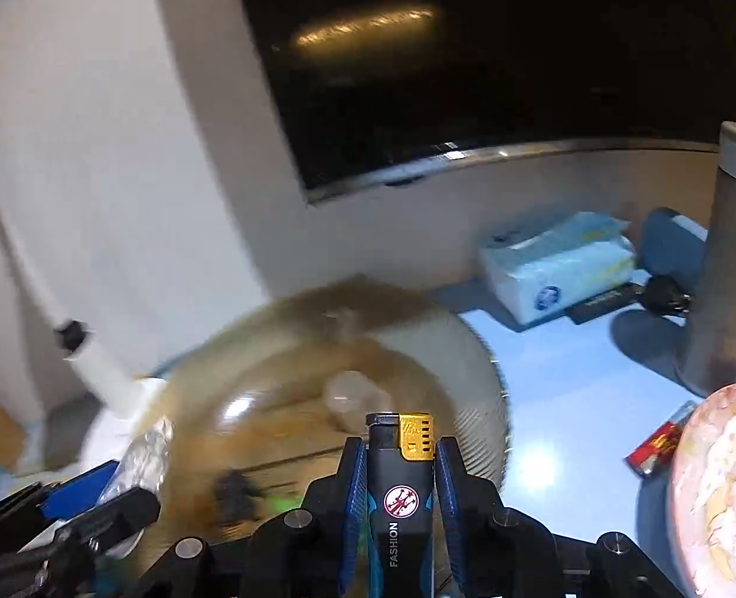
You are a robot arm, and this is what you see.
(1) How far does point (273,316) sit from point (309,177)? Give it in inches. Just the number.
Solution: 5.4
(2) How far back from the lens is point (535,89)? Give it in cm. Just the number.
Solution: 19.1
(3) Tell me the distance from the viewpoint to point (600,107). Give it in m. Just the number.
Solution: 0.193
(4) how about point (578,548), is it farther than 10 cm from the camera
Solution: No.
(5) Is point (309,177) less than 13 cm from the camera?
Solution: No.
